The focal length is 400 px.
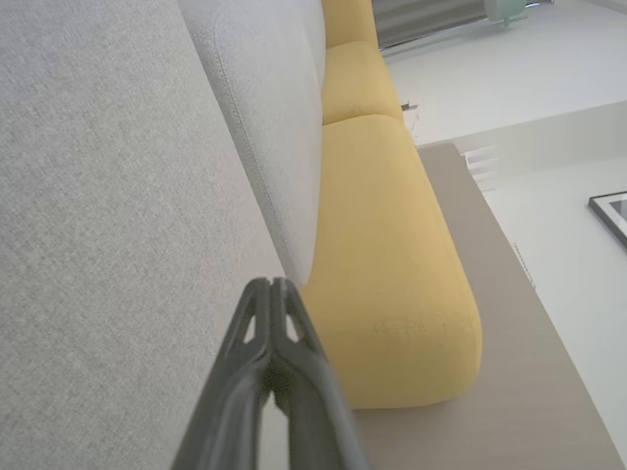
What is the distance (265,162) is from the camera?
667 mm

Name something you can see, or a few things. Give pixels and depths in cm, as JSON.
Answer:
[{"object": "low wooden ledge", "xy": [514, 368], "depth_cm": 100.9}]

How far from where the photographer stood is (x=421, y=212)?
110.1 cm

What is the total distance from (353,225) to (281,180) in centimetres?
41.2

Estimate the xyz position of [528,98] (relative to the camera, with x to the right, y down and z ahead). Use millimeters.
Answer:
(1083, -688, 2168)

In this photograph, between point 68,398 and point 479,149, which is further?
point 479,149

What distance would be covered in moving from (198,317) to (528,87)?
2481mm

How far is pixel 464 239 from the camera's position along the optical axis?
1.421 metres

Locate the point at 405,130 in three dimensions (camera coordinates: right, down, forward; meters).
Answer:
(0.346, -0.398, 1.605)

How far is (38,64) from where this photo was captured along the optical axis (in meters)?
0.169

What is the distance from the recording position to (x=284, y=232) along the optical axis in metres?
0.736

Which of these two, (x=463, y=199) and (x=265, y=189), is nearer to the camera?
(x=265, y=189)

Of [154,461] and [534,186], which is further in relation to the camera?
[534,186]

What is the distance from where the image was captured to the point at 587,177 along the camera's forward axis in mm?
1989

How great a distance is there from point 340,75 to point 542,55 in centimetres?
132.1

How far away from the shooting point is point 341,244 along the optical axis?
1027mm

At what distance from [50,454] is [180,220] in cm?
15.5

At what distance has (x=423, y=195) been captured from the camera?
1.192 metres
